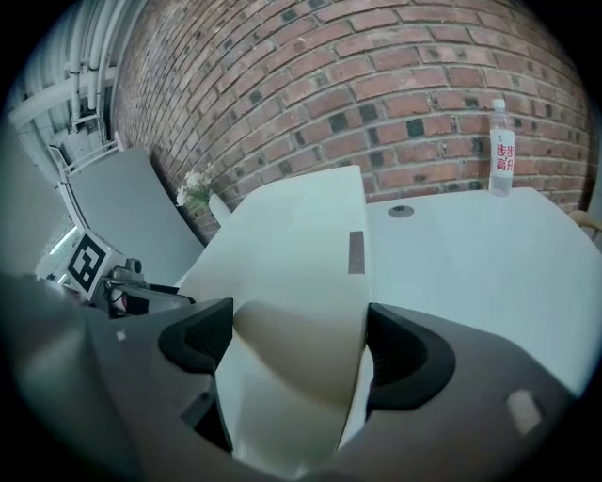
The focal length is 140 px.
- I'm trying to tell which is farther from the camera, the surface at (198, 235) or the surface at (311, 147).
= surface at (198, 235)
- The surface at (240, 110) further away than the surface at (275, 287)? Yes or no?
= Yes.
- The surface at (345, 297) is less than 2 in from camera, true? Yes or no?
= No.
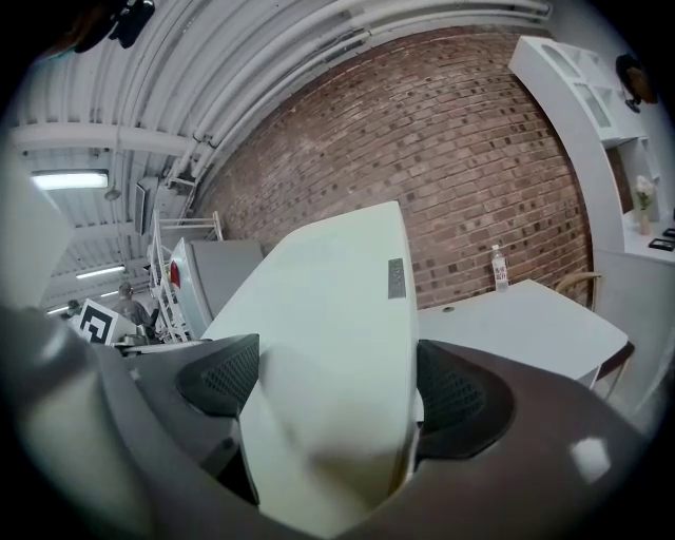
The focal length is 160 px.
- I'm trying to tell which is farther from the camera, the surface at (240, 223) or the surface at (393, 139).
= surface at (240, 223)
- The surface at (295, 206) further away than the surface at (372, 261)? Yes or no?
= Yes.
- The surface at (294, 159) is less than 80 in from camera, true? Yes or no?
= Yes.
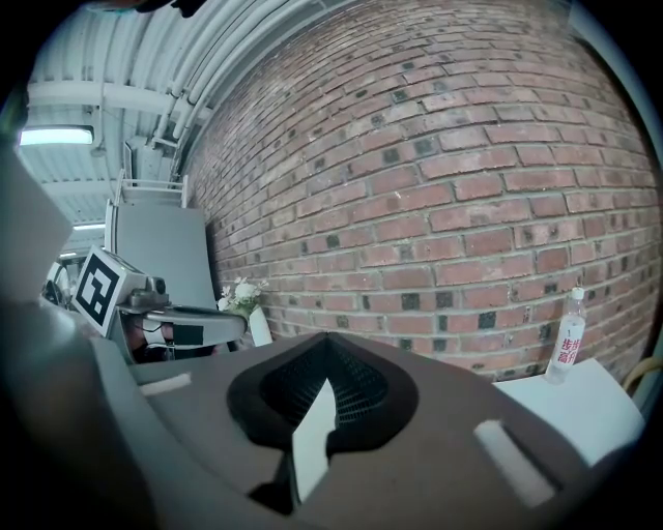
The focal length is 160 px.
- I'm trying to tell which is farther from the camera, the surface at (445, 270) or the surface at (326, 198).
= surface at (326, 198)
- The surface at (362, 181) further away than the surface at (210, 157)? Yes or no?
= No.
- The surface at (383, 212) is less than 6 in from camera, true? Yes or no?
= No.
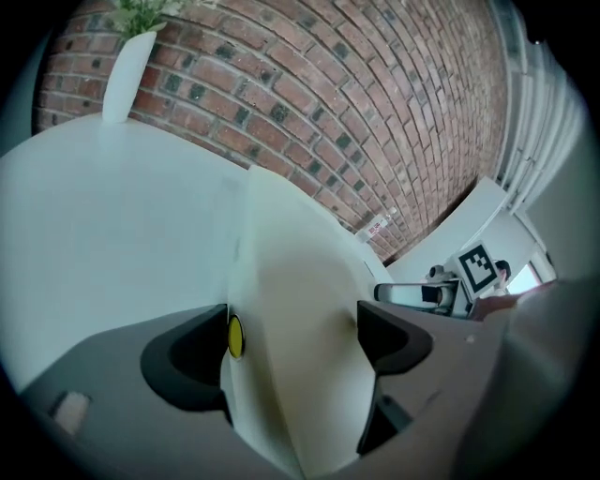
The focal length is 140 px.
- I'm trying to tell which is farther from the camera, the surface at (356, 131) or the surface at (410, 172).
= surface at (410, 172)
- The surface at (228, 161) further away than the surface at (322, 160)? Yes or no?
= No.
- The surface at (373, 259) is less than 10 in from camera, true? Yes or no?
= No.
